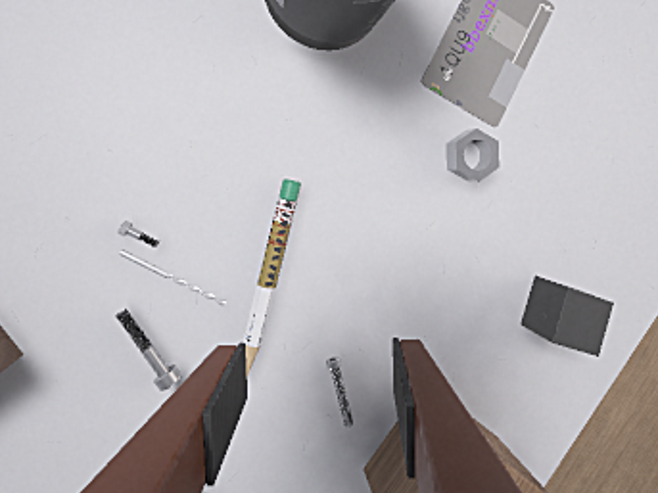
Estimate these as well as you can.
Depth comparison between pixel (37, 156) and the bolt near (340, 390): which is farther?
the bolt near (340, 390)
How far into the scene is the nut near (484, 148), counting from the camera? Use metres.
0.245 metres
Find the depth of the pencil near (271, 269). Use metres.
0.237 metres
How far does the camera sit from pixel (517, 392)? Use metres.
0.281 metres
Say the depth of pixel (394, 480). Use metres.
0.244 metres
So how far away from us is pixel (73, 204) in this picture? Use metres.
0.226 metres
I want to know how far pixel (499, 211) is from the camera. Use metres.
0.261 metres
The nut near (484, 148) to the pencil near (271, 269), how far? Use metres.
0.134 metres
